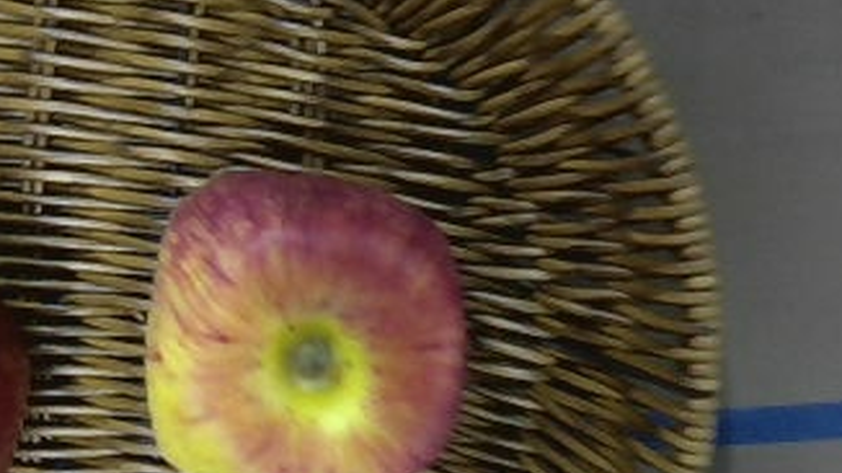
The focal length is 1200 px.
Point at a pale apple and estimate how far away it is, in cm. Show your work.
Position in the image: (303, 329)
Edge pixels: (148, 336), (466, 336)
Size in pixels = 466 - 148 = 318 px
Physical size: about 5.9 cm
Depth = focal length * physical size / size in pixels = 1200 * 5.9 / 318 = 22.3 cm
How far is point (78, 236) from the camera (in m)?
0.28
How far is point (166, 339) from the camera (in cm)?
21.9
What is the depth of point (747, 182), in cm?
28.9
